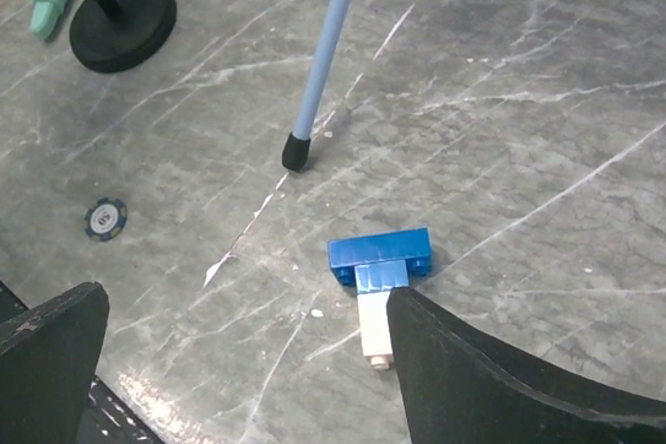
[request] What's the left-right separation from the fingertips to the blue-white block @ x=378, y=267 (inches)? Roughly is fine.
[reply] 3 inches right
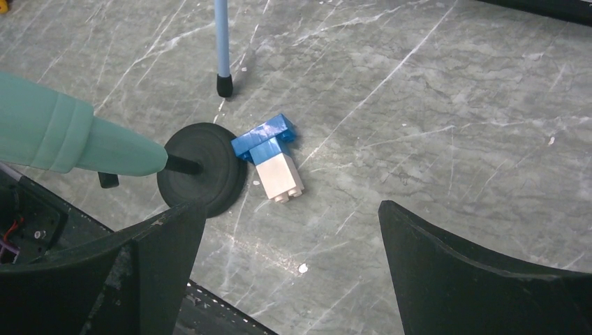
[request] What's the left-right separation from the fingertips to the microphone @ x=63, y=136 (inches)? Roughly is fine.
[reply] 3 inches left
